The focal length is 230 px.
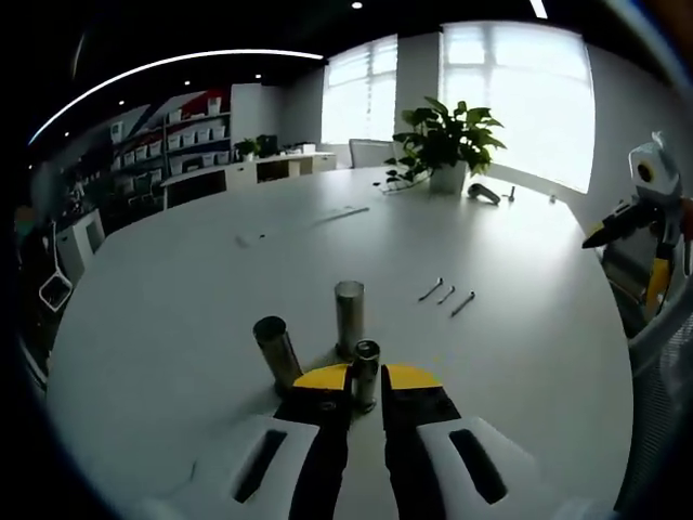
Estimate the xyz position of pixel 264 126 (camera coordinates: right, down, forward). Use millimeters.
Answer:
(-2169, -3085, 4071)

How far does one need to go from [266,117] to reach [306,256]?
5.356 m

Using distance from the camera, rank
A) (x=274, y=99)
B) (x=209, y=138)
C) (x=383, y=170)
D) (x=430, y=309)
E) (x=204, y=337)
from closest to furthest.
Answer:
(x=204, y=337), (x=430, y=309), (x=383, y=170), (x=209, y=138), (x=274, y=99)

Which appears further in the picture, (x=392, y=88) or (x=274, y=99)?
(x=274, y=99)

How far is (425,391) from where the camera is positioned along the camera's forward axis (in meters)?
0.078

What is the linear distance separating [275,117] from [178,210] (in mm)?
4971

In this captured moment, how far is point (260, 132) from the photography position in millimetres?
4082

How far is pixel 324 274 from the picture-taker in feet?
0.910

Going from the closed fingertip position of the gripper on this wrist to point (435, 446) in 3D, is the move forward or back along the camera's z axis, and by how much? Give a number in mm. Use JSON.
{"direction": "back", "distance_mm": 69}

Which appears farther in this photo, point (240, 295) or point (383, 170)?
point (383, 170)

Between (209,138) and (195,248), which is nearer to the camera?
(195,248)

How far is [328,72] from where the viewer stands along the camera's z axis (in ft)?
9.785

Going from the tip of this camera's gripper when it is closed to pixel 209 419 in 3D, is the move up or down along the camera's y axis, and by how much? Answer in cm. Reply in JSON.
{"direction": "down", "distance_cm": 5.1}

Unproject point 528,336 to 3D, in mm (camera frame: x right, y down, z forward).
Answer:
(173, 74, 185)

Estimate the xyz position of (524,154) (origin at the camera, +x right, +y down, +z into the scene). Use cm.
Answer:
(158.1, -108.7, 163.8)

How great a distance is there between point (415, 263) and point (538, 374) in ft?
0.690

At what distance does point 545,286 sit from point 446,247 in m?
0.177

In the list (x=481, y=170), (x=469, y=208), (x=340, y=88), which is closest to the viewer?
(x=469, y=208)

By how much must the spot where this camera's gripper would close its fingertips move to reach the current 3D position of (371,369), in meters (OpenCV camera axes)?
(0.001, -0.005, -0.005)

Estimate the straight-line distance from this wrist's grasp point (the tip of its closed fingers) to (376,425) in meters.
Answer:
0.047

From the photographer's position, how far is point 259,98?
3.675 meters

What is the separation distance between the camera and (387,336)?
0.642 feet

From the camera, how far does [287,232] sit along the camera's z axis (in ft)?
1.280

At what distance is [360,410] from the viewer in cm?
13.4

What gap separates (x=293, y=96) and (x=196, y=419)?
5.457 m

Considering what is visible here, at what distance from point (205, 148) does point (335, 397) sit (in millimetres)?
5245

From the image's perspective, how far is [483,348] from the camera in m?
0.179
